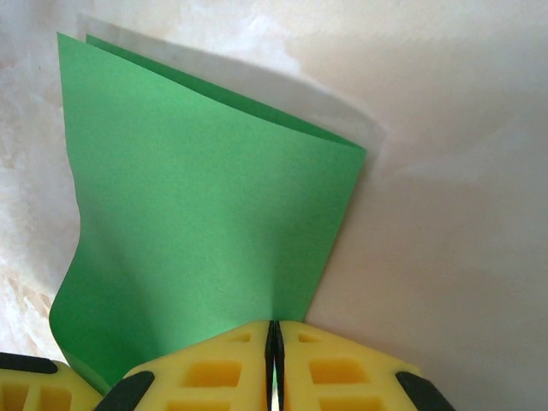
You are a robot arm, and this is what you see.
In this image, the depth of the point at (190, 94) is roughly 3.5 in.
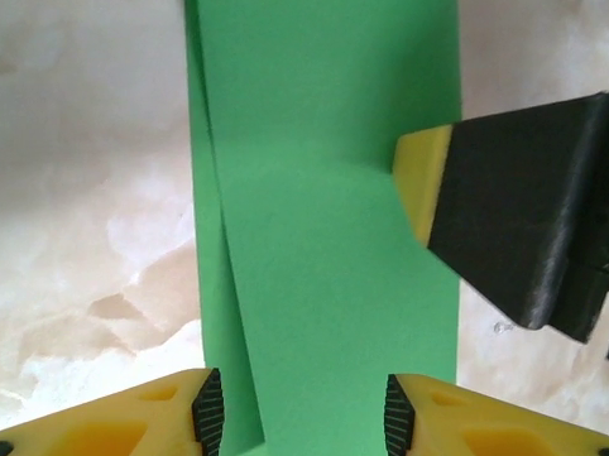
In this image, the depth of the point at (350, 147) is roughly 6.7 in.
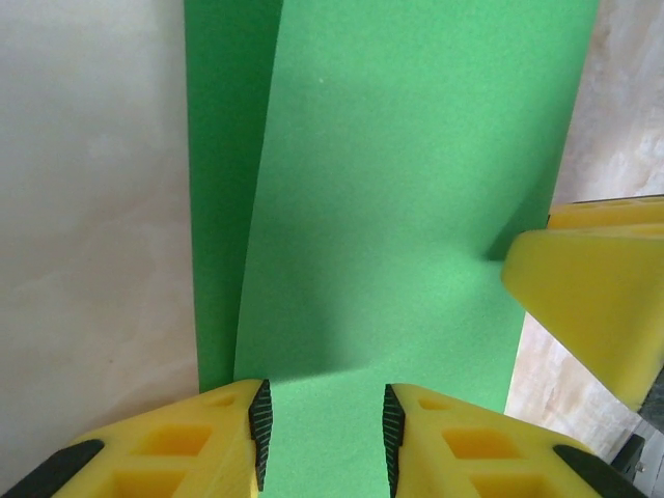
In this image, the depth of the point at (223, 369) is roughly 3.6 in.
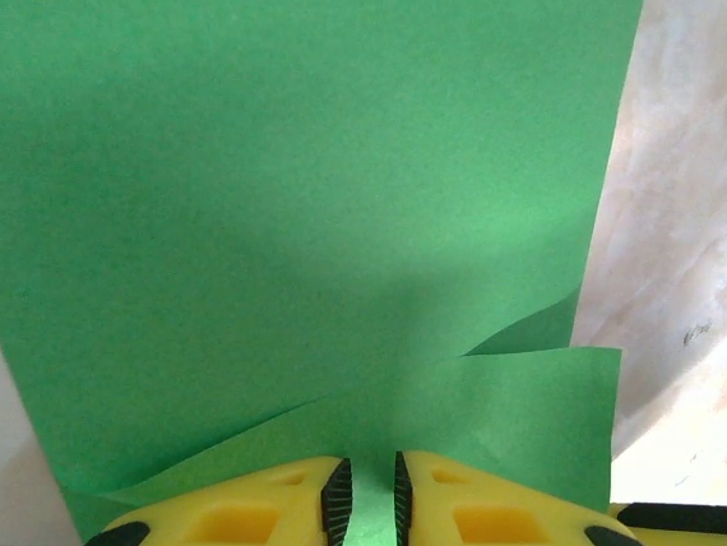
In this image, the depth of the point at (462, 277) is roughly 3.6 in.
